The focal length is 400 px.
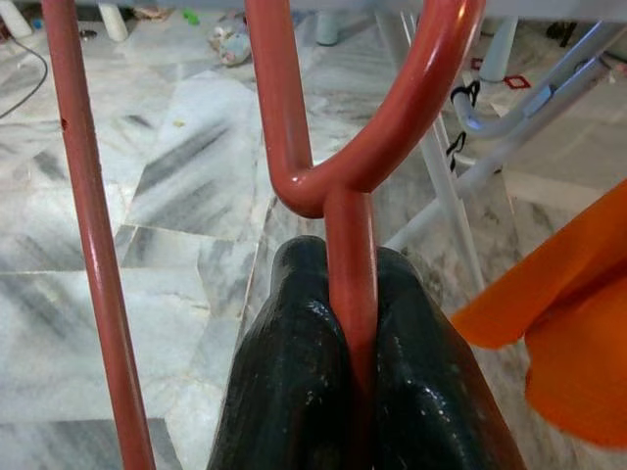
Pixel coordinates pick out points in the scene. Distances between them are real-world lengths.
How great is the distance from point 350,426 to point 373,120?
48 millimetres

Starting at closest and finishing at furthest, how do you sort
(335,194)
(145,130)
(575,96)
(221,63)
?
(335,194), (575,96), (145,130), (221,63)

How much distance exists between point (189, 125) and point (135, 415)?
1.195 meters

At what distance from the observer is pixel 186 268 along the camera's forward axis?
0.894 metres

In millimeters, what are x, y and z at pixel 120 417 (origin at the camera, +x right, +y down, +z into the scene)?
(-62, 58, 124)

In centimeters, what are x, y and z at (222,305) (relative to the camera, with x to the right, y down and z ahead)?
(-20.2, 15.0, 84.1)

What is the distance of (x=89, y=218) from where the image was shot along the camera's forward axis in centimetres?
13.2

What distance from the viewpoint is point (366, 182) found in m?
0.062

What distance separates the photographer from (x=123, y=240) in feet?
3.088

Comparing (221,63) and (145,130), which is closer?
(145,130)

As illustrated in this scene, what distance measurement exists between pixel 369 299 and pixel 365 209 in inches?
0.58

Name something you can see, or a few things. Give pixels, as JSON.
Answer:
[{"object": "hanger", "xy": [352, 176]}]

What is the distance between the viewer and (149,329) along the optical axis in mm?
810

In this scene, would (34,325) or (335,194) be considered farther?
(34,325)

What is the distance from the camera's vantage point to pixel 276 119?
2.80 inches

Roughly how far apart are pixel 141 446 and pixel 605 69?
48.2 cm

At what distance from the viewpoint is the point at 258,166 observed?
1094mm

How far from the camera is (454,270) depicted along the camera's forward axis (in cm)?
88.8
